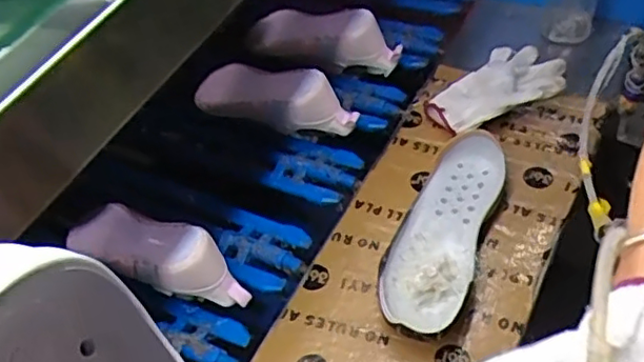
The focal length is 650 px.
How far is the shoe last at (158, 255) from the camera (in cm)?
73.5
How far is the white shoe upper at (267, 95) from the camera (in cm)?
84.0
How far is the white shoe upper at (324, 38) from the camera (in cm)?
88.1
